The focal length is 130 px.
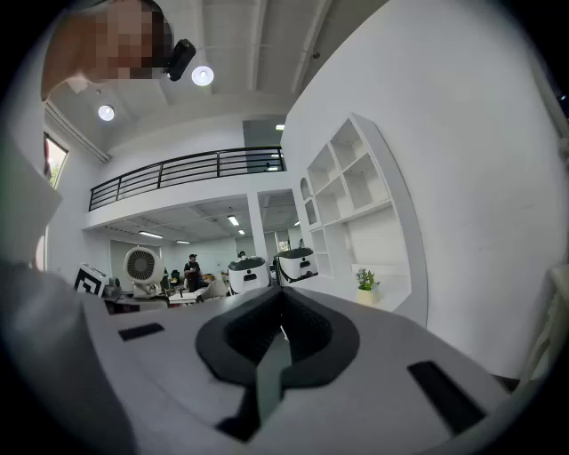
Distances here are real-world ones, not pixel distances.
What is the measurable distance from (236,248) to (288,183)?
4238 mm

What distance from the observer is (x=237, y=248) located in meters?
5.834

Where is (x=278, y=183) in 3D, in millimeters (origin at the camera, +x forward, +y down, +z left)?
(2795, -848, 100)

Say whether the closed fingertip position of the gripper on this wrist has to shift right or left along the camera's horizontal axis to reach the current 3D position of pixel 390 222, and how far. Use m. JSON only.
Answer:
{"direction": "right", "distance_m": 0.804}

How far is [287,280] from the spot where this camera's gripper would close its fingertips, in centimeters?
186.8

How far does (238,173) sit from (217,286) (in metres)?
2.359

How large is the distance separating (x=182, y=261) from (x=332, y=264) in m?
6.514

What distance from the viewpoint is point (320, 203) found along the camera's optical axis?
4.218ft

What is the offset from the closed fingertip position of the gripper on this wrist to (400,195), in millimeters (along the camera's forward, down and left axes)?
(510, -209, -677)

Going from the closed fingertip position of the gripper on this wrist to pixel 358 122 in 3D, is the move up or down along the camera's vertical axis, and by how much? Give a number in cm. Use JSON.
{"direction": "up", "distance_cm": 71.6}

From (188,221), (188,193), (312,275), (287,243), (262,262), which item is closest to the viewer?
(312,275)

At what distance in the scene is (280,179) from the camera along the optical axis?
282.0 cm

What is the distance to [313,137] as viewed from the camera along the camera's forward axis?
1.619m

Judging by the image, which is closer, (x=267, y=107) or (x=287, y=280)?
(x=287, y=280)

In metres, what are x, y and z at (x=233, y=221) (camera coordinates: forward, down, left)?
(4.106, -0.046, 1.587)

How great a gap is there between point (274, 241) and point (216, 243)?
2713 mm

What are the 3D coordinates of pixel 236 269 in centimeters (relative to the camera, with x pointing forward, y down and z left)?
(162.5, 60.1, 59.8)

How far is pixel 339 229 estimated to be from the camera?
1.273 meters

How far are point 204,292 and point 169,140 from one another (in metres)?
4.056

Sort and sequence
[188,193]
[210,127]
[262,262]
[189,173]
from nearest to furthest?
[262,262] < [188,193] < [189,173] < [210,127]

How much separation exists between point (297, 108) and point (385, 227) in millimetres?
2265

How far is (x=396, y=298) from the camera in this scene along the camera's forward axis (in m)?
0.515

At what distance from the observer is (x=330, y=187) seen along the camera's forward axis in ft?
3.745

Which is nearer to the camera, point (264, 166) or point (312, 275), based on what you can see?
point (312, 275)

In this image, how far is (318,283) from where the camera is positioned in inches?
44.34

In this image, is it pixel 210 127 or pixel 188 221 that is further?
pixel 188 221

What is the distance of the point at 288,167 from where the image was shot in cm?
278.5
